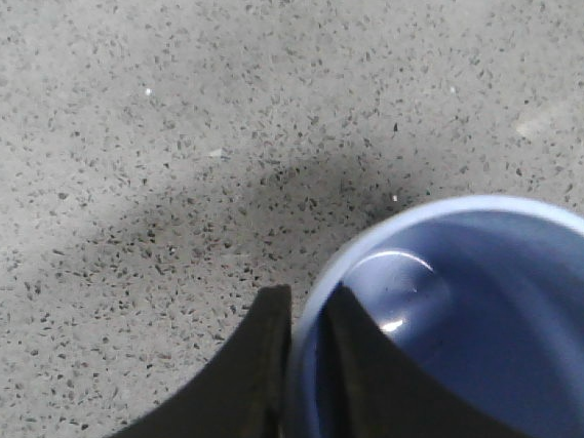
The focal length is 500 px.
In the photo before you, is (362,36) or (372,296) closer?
(372,296)

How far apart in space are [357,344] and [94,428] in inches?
5.71

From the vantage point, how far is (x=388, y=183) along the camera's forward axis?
8.02 inches

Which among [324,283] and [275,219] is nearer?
[324,283]

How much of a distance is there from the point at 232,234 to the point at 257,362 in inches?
4.64

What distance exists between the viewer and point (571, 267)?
0.12m

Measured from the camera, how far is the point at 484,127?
20.7cm

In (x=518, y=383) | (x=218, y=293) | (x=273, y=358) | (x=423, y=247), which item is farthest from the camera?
(x=218, y=293)

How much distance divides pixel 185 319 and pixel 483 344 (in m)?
0.11

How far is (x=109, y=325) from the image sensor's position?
0.645 feet

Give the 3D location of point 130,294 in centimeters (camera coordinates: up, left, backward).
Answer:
(-2.9, 6.2, -19.7)

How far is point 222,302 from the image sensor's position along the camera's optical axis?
0.20 m

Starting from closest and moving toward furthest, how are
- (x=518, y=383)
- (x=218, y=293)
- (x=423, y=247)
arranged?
1. (x=518, y=383)
2. (x=423, y=247)
3. (x=218, y=293)

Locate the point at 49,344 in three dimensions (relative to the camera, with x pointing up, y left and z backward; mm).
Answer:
(-47, 91, -195)

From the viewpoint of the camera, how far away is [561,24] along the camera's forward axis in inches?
8.28

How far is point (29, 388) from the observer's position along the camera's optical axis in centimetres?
19.4

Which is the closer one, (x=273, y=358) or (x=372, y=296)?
(x=273, y=358)

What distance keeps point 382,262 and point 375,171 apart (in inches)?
1.59

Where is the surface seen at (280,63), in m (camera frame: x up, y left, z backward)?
(0.064, 0.005, -0.205)

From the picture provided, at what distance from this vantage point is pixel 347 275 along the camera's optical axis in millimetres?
183

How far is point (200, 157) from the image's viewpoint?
0.20m

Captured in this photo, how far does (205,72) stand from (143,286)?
0.291ft

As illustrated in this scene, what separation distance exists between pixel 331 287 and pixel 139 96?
133 mm
